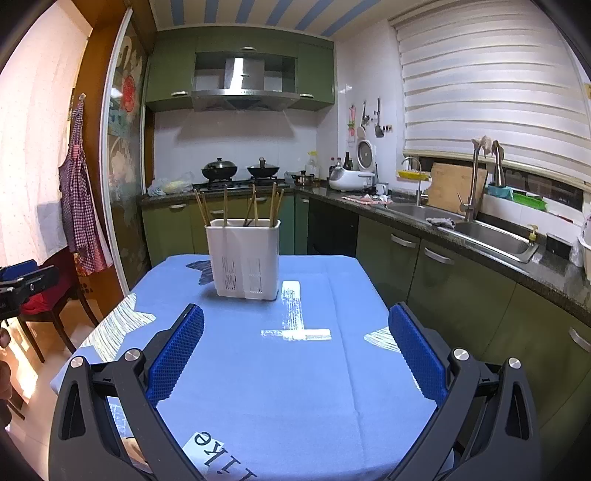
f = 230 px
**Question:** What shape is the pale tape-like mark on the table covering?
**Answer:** It is shaped roughly like a letter L turned backwards, with an upright strip meeting a horizontal one.

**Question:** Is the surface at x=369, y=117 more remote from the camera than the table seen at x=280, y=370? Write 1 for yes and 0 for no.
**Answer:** 1

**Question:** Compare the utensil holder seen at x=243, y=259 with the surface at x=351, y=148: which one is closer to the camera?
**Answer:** the utensil holder seen at x=243, y=259

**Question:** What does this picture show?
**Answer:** A kitchen with green cabinets and a dark countertop, where a white container of thin sticks stands on a blue-covered table in front of two black gripper jaws with blue pads.

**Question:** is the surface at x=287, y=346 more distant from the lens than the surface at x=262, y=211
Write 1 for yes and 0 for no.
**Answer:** 0

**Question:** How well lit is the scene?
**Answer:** It is brightly lit, with strong light coming through the curtain on the left.

